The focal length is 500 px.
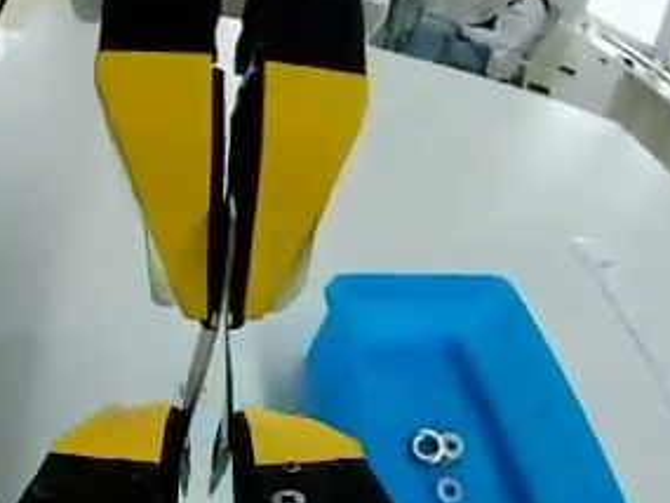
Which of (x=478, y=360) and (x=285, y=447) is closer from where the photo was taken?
(x=285, y=447)

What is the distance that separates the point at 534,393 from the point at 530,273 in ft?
0.562

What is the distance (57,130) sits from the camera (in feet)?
1.092

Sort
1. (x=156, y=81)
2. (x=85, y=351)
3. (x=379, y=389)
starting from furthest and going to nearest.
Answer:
(x=379, y=389), (x=85, y=351), (x=156, y=81)

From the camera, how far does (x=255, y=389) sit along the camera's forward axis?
0.784 ft

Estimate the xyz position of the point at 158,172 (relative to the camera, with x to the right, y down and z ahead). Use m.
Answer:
(-0.029, -0.013, 0.077)

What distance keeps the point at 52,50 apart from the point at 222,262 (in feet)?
1.583

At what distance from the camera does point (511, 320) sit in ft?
0.918

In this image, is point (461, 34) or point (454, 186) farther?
point (461, 34)

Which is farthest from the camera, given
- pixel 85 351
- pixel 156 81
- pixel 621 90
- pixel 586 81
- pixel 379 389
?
pixel 586 81

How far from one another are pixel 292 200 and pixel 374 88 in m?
0.561

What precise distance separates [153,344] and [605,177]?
0.698m

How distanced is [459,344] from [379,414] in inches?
3.09

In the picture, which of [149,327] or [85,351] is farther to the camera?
[149,327]

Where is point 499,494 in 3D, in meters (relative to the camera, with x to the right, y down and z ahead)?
(0.095, 0.131, 0.237)

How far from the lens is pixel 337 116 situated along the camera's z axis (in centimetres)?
8.8

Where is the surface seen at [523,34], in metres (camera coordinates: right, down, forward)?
(0.968, -0.991, 2.140)

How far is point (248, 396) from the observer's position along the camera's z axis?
235 millimetres

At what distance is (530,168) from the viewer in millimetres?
585

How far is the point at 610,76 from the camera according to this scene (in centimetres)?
269.3

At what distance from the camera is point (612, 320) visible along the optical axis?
15.70 inches

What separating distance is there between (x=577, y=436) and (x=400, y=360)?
113 millimetres

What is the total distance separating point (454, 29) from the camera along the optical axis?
2.149 meters
